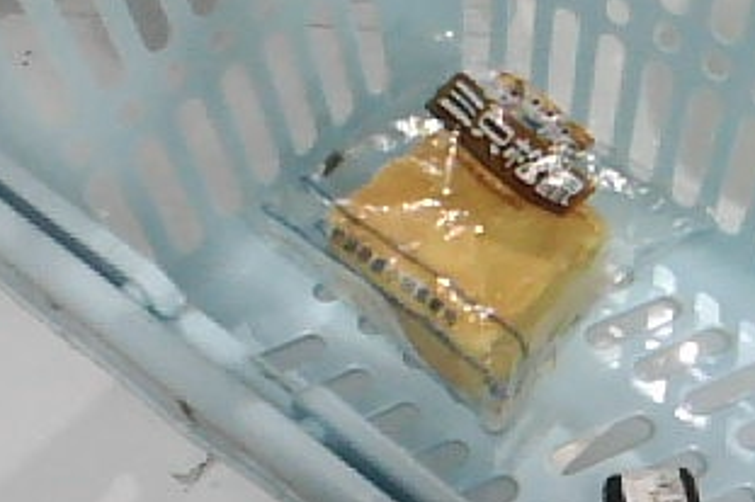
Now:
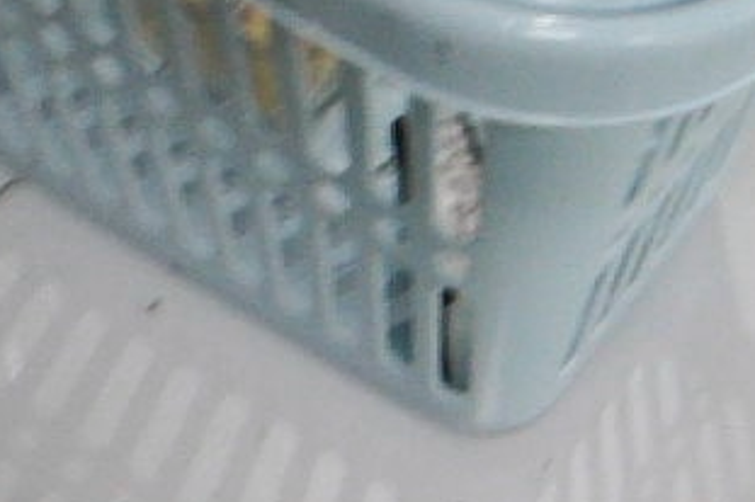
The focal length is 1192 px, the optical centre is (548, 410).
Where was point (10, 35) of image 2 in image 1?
hidden
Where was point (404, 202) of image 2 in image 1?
out of view
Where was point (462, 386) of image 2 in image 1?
out of view
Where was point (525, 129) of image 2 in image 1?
out of view
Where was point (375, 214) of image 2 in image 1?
out of view
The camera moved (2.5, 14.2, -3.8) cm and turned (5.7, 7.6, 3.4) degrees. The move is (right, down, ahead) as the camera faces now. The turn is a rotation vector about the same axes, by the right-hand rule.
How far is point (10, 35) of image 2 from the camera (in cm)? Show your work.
Same point in image 1: hidden, so can't triangulate
Depth by eye: about 34.6 cm
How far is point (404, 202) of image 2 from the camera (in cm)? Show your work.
Same point in image 1: out of view, so can't triangulate
Depth by eye: about 30.3 cm
